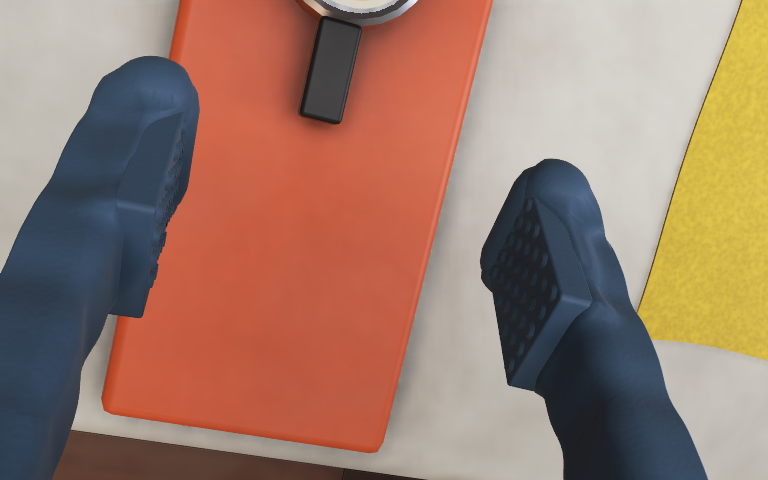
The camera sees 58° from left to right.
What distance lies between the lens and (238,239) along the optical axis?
0.903 ft

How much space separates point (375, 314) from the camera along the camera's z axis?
290 mm

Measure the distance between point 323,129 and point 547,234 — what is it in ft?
0.554

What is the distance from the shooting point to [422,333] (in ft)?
1.036

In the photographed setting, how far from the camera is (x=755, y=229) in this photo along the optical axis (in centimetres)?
33.5

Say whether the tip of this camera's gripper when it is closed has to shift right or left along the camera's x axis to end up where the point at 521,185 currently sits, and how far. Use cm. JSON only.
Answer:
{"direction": "right", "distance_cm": 3.2}

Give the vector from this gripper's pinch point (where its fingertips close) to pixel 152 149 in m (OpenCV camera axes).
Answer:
(-0.029, -0.002, -0.031)

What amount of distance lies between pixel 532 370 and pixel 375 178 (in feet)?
0.571

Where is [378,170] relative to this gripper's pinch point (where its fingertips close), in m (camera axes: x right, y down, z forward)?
(0.004, -0.017, 0.145)

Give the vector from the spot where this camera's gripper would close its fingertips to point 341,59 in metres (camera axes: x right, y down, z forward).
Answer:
(-0.009, -0.054, 0.116)

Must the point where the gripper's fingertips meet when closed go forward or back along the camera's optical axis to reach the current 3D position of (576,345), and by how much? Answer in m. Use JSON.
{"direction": "back", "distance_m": 0.029}

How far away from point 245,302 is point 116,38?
0.117 m

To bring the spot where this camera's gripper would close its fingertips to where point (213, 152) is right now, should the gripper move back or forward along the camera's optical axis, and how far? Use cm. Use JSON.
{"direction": "forward", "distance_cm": 13.3}

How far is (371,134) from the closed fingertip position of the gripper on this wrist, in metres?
0.146

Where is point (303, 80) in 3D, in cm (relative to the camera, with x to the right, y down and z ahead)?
(-3.1, -6.2, 27.0)

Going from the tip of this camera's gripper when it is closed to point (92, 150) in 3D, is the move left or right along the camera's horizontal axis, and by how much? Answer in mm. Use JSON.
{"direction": "left", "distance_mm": 37}

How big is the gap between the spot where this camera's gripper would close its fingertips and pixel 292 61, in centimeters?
14.8

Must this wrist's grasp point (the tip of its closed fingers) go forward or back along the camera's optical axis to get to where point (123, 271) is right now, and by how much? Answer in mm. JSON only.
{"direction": "back", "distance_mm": 36}

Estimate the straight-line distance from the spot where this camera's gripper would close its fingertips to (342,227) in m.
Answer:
0.147

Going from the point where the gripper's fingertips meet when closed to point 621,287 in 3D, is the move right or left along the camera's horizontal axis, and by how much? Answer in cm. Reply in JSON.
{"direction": "right", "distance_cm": 4.6}
